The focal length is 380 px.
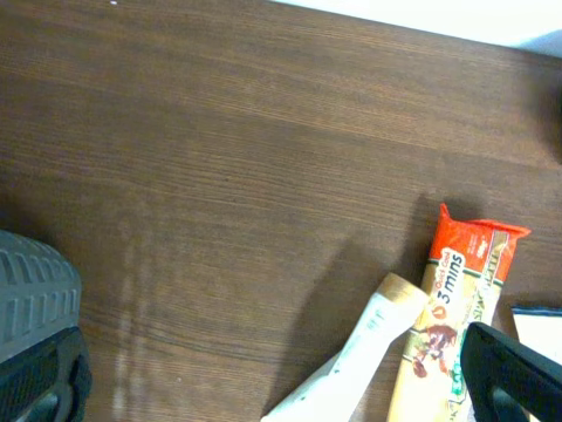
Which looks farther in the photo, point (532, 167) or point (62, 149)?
point (532, 167)

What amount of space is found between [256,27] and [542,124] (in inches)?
14.73

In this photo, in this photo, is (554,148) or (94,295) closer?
(94,295)

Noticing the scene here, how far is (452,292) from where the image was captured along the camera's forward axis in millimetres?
397

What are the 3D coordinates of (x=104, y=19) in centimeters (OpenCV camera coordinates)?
(-20.7, -22.5, 44.1)

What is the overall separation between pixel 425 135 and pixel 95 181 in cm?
38.6

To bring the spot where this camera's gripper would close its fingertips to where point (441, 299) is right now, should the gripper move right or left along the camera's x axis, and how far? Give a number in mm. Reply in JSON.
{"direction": "right", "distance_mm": 170}

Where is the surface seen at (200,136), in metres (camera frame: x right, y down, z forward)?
(-0.092, -0.085, 0.433)

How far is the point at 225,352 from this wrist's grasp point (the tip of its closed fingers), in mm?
336

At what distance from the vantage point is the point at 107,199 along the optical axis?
1.361 feet

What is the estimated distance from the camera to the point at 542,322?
16.75 inches

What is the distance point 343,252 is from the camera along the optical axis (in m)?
0.430

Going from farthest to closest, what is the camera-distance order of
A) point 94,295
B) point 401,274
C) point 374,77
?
1. point 374,77
2. point 401,274
3. point 94,295

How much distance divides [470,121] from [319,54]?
20.2 cm

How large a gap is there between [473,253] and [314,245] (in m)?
0.167

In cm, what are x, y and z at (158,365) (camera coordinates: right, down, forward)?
(-12.9, 16.2, 39.7)

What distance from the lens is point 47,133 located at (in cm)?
41.9

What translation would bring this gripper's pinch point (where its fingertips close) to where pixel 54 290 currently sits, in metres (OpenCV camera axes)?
(-0.196, 0.035, 0.233)

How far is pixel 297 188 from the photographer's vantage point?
0.435 meters

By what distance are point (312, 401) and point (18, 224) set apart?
36.5 cm

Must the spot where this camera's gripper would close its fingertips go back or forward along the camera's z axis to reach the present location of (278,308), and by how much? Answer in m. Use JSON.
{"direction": "forward", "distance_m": 0.320}

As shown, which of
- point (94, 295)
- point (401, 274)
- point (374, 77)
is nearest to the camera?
point (94, 295)

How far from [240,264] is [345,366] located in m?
0.154

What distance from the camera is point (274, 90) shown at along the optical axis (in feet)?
1.471

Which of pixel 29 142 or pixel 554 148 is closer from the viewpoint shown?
pixel 29 142

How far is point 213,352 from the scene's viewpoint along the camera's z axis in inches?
15.89

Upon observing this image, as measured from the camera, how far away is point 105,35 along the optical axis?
1.441ft
